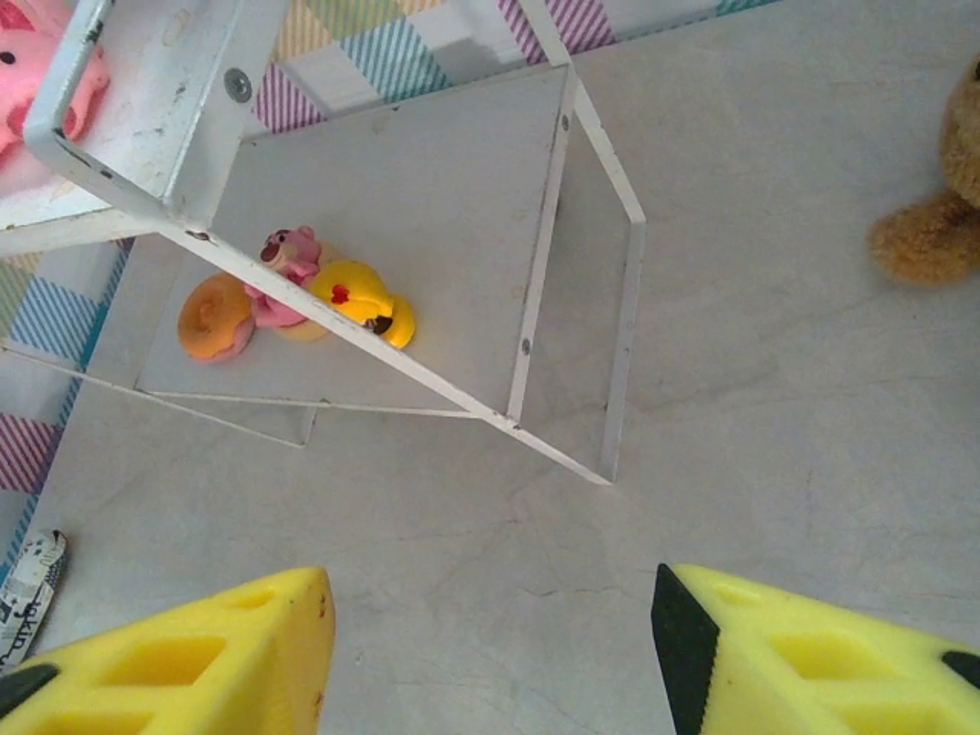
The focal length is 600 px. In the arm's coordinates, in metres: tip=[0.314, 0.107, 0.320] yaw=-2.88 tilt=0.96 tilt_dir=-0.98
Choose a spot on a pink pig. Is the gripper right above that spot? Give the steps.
Pink pig: pixel (28, 42)
Where the gripper would land: (717, 627)
Gap right in the picture ≈ -0.105 m
Gap up in the picture ≈ 0.132 m
Picture right, in the arm's axes = (cos(yaw), sin(yaw)) = (cos(-2.88), sin(-2.88)) = (-0.966, -0.259)
Picture up, in the arm's axes = (-sin(yaw), cos(yaw)) = (0.259, -0.966)
Move = gap right · picture right + gap up · picture up = -0.105 · (-0.966, -0.259) + 0.132 · (0.259, -0.966) = (0.136, -0.100) m
Target = tip + move = (0.314, 0.107) + (0.136, -0.100) = (0.450, 0.007) m
Length of the move = √(0.136² + (-0.100)²) = 0.169 m
Lined up (within 0.02 m)? 0.169 ≥ 0.02, so no
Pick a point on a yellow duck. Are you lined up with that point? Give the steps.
Yellow duck: pixel (348, 284)
Where the gripper would land: (717, 627)
Gap right in the picture ≈ -0.113 m
Gap up in the picture ≈ 0.142 m
Picture right, in the arm's axes = (cos(yaw), sin(yaw)) = (cos(-2.88), sin(-2.88)) = (-0.966, -0.259)
Picture up, in the arm's axes = (-sin(yaw), cos(yaw)) = (0.259, -0.966)
Move = gap right · picture right + gap up · picture up = -0.113 · (-0.966, -0.259) + 0.142 · (0.259, -0.966) = (0.146, -0.108) m
Target = tip + move = (0.314, 0.107) + (0.146, -0.108) = (0.460, -0.001) m
Length of the move = √(0.146² + (-0.108)²) = 0.182 m
Lined up (within 0.02 m)? 0.182 ≥ 0.02, so no
